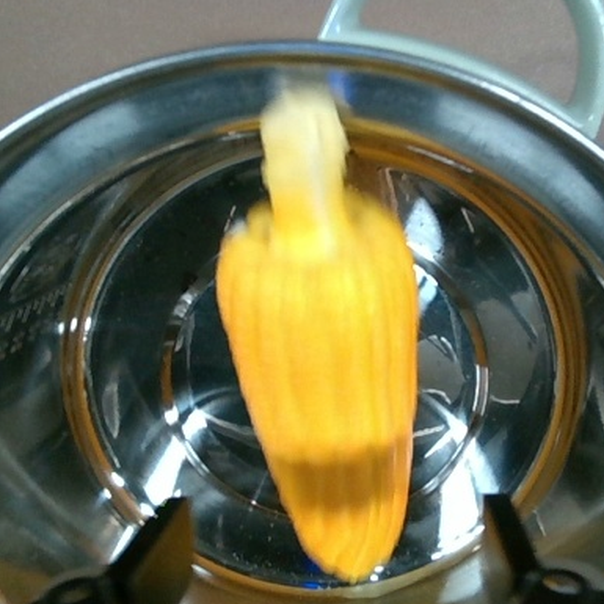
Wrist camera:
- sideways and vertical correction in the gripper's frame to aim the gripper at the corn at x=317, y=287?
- 0.5 centimeters to the left; 6.0 centimeters up
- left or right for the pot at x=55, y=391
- left
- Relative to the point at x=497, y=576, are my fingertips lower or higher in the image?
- higher
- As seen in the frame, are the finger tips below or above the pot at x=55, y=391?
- below
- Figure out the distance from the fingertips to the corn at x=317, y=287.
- 6.1 centimeters
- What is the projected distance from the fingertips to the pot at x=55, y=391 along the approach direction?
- 5.8 centimeters
